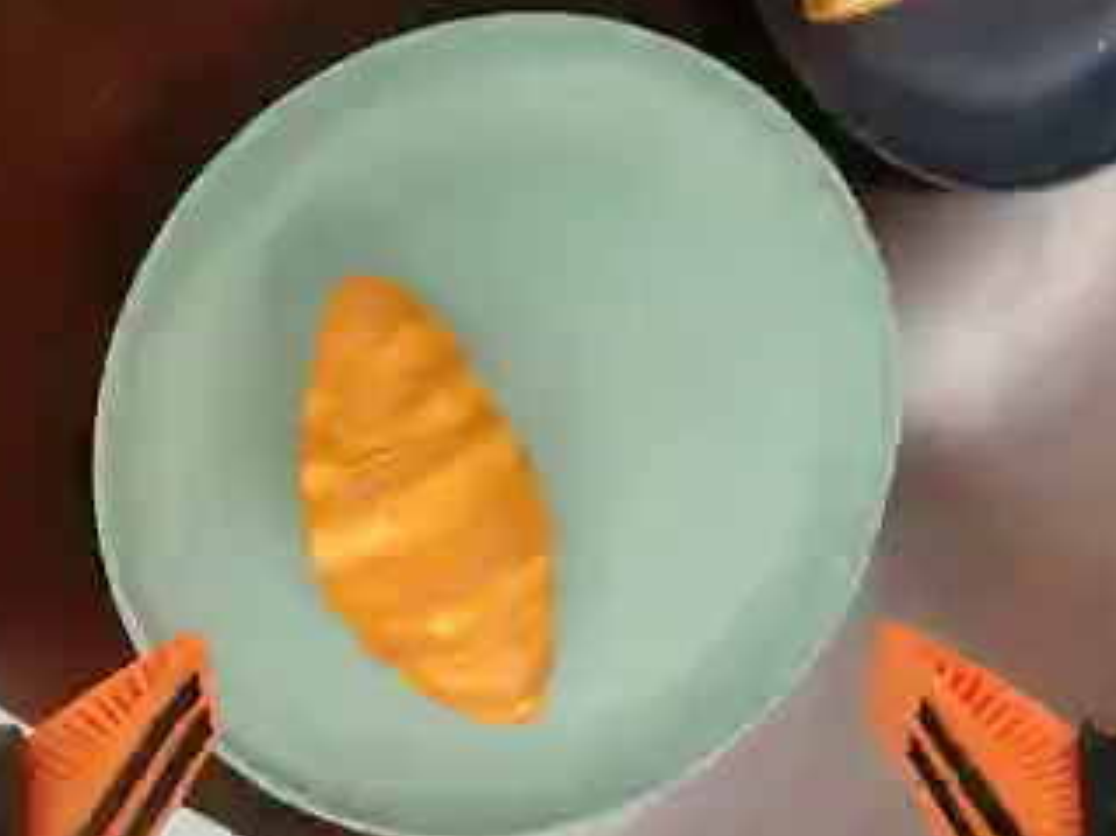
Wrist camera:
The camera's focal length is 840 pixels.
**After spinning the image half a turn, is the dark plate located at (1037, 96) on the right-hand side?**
no

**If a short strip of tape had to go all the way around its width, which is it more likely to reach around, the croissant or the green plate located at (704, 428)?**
the croissant

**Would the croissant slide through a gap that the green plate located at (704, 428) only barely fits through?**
yes

